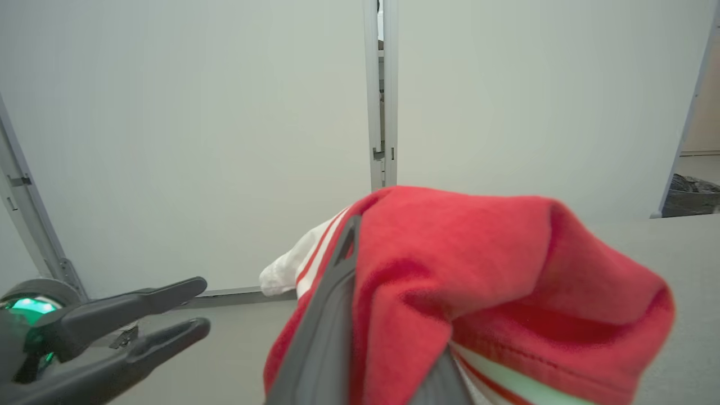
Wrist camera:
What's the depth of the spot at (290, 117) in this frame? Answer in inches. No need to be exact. 29 inches from the camera.
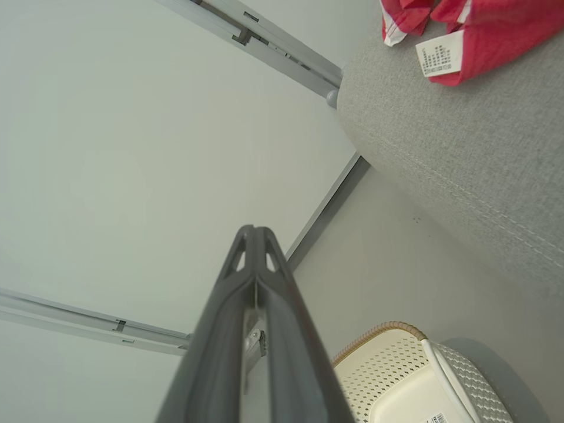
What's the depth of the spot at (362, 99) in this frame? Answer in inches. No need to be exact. 15 inches from the camera.
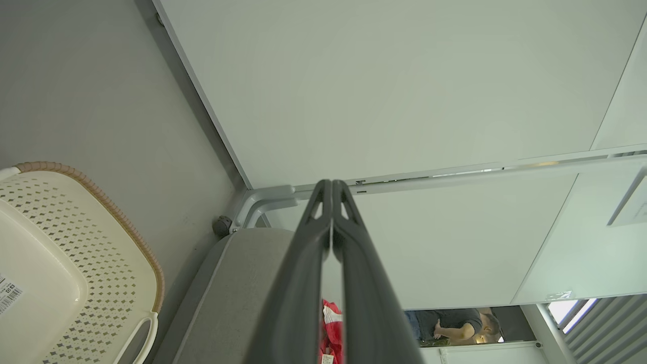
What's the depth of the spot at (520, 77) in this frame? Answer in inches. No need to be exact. 25 inches from the camera.
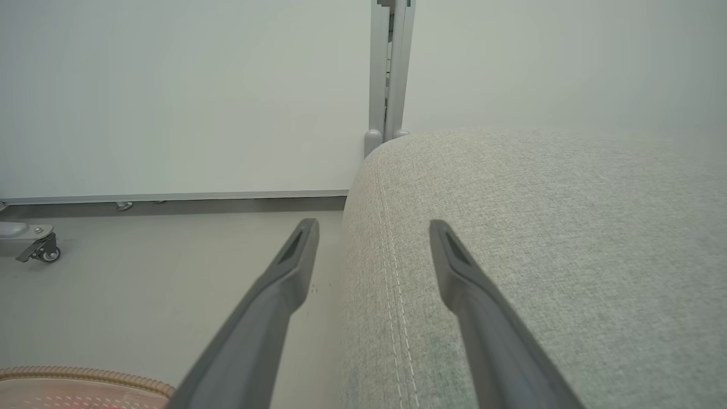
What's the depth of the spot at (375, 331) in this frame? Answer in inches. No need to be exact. 7 inches from the camera.
